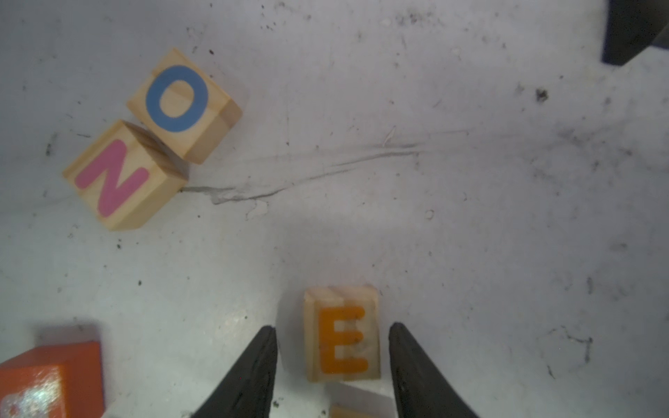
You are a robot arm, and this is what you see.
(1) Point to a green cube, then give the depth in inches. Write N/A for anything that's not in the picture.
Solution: N/A
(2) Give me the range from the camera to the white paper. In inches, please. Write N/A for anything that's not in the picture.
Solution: N/A
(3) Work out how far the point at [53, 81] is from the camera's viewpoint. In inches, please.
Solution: It's about 4.1 in away.
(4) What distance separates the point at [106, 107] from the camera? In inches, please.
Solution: I'd estimate 4.1 in.
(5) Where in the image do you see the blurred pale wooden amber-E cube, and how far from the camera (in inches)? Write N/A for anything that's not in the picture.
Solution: [342, 335], 3.6 in
